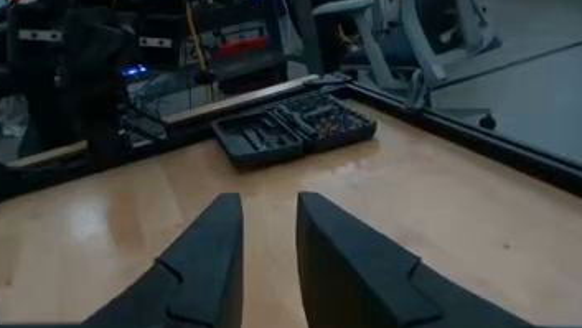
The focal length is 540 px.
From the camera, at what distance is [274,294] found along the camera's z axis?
0.41 meters

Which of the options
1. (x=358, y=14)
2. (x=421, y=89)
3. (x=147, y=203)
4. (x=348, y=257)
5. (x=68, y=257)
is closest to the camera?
(x=348, y=257)

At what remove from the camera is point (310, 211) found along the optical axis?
9.7 cm

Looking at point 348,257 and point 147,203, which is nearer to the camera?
point 348,257

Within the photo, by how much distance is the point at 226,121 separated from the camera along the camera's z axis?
2.468 ft

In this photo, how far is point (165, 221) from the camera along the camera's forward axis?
1.794 feet

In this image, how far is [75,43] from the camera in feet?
1.70

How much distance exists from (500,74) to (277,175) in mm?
3074

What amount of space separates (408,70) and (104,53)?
179.5 centimetres

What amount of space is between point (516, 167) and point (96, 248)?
16.04 inches

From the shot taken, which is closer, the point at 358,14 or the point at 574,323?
the point at 574,323

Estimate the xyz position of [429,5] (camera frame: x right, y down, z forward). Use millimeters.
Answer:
(523, -608, 2097)

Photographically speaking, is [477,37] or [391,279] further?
[477,37]

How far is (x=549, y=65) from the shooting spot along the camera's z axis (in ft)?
10.99

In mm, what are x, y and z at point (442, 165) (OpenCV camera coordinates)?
(149, 0, 561)

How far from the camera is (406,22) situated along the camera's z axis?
6.782ft

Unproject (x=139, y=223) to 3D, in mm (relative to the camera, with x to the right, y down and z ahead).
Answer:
(-160, 62, 553)

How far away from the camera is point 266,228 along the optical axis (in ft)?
1.64

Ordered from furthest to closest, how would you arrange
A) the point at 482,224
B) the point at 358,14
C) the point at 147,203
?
1. the point at 358,14
2. the point at 147,203
3. the point at 482,224

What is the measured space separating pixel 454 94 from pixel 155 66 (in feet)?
9.15

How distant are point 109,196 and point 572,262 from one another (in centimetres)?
47.3

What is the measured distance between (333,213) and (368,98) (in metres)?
0.69

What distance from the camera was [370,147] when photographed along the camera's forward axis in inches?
25.01
